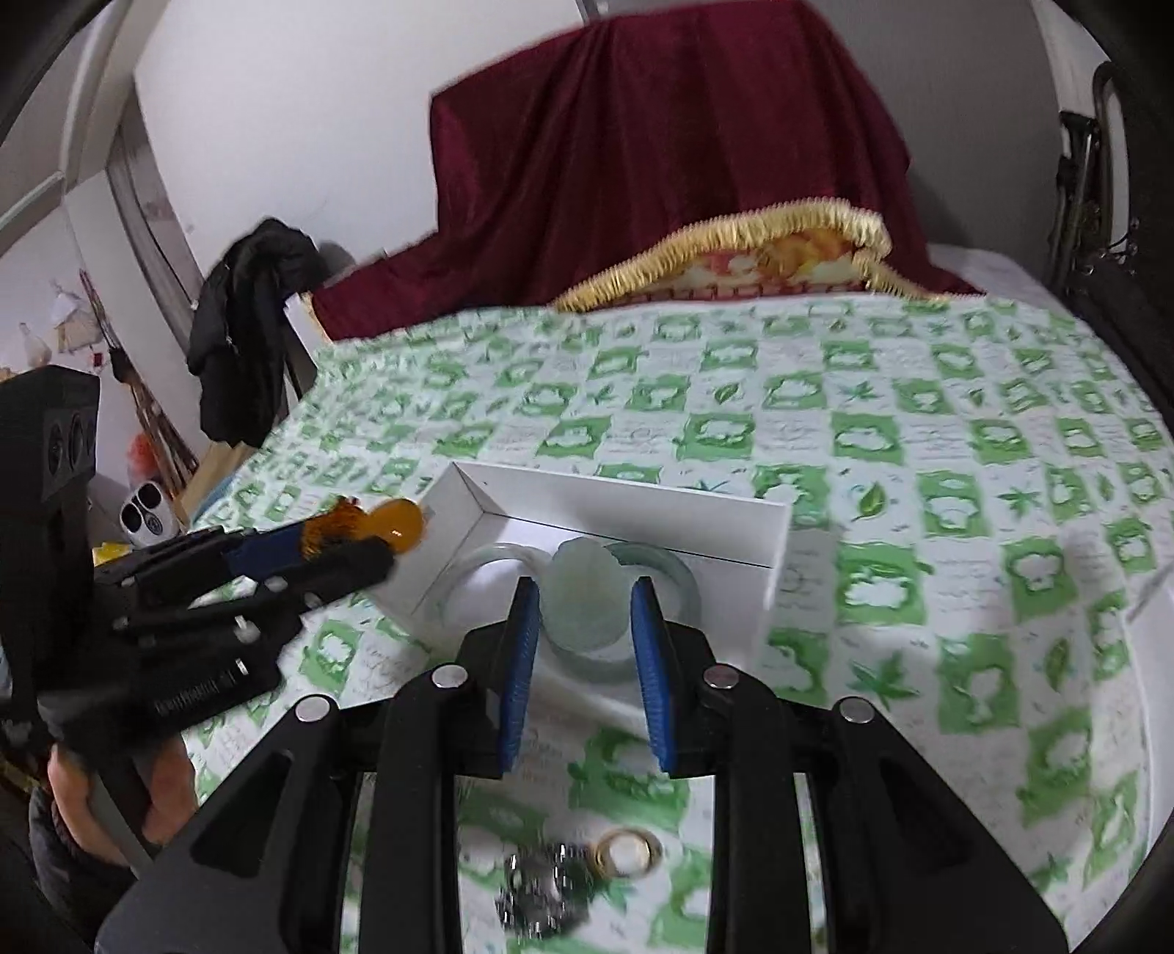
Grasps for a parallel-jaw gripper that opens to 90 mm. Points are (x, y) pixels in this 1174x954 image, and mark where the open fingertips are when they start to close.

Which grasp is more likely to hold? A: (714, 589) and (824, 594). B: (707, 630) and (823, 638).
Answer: B

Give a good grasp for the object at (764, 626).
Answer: [[729, 645], [792, 658]]

